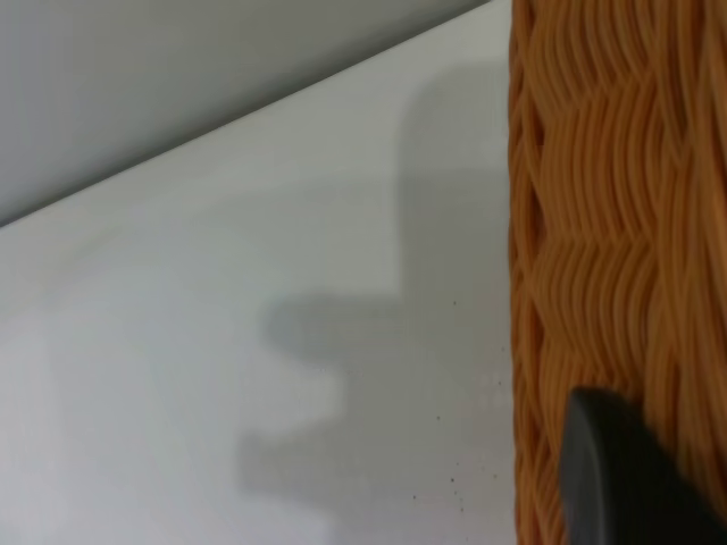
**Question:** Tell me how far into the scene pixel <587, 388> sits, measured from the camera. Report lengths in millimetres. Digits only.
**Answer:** 128

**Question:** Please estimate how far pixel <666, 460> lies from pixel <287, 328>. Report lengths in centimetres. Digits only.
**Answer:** 25.4

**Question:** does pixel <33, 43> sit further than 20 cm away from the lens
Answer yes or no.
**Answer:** yes

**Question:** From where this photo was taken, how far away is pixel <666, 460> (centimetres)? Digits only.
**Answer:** 10.2

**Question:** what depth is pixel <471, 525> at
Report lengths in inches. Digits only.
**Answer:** 12.7

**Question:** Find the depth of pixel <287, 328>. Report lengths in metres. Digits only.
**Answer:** 0.342

